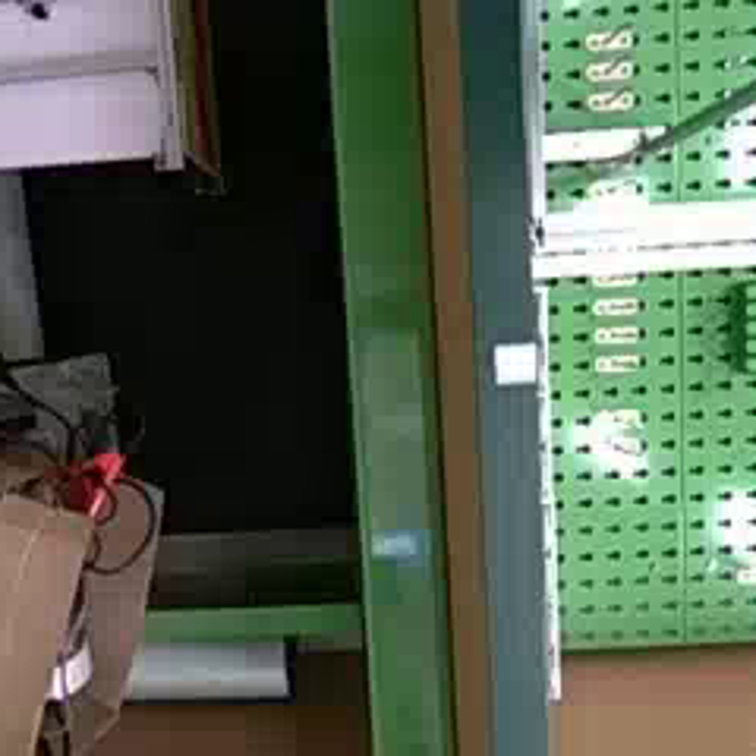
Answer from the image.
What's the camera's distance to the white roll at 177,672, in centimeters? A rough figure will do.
approximately 116 cm
